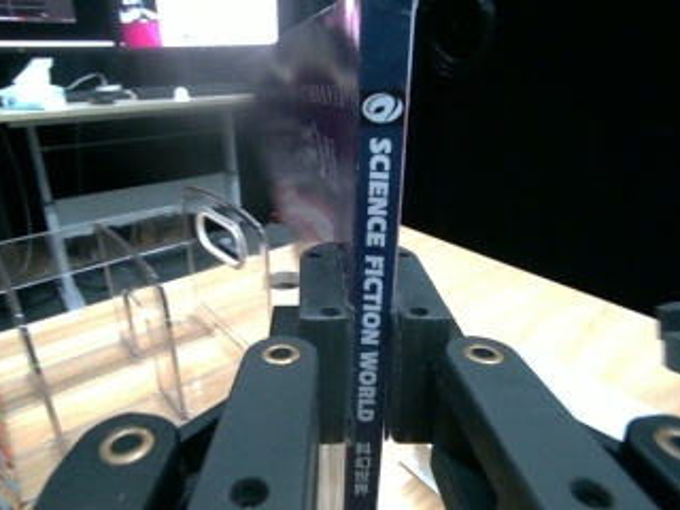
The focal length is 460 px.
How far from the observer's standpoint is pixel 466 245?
1660 mm

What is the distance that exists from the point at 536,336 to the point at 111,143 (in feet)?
5.847

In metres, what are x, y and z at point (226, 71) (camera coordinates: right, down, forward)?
(-0.511, -0.824, 2.037)

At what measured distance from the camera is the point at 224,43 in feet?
5.791

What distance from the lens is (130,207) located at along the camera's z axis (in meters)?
1.825

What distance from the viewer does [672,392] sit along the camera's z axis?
15.76 inches

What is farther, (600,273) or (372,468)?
(600,273)

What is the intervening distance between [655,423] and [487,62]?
1.569 m

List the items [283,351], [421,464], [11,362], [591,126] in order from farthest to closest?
[591,126] > [11,362] > [421,464] > [283,351]

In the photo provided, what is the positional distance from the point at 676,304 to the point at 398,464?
20.6cm

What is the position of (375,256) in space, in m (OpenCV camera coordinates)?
(0.006, 0.000, 0.078)

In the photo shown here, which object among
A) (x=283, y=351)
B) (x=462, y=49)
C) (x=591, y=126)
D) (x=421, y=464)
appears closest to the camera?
(x=283, y=351)

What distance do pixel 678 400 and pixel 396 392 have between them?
41.8cm

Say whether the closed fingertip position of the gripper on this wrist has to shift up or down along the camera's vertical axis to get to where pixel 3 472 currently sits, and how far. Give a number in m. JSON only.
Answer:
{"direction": "down", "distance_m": 0.127}

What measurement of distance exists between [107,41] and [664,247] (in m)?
1.849

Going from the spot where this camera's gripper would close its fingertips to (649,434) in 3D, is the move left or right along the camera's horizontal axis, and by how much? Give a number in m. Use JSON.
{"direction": "right", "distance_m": 0.036}

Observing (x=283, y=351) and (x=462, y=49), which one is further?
(x=462, y=49)

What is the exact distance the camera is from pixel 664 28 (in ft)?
3.629

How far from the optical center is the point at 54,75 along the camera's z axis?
167.2cm

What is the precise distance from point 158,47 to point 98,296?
0.988 metres

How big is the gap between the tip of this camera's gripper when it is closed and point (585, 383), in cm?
37.1

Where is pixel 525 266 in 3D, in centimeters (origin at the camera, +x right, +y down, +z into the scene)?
(59.1, 3.8, 151.3)

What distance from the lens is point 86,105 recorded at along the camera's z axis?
51.78 inches

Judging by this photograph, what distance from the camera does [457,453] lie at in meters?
0.072

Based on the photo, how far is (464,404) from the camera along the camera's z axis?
6.6cm

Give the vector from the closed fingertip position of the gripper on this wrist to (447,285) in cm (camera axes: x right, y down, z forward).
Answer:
(12.5, 2.9, 44.4)
